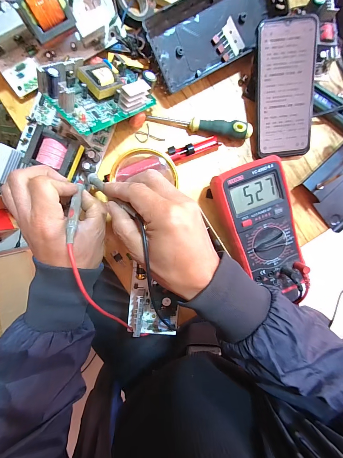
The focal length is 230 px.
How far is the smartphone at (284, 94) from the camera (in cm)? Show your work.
Edge pixels: (288, 16), (286, 157)
True size parallel to the image plane: about 18.9 cm
Size in the image = sqrt((288 - 286)^2 + (157 - 16)^2) = 141 px
Distance from the camera = focal length * true size / size in the image = 230 * 18.9 / 141 = 30.8 cm
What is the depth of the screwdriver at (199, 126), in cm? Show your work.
Edge pixels: (146, 120), (251, 125)
True size parallel to the image plane: about 14.7 cm
Size in the image = sqrt((251 - 146)^2 + (125 - 120)^2) = 105 px
Distance from the camera = focal length * true size / size in the image = 230 * 14.7 / 105 = 32.2 cm
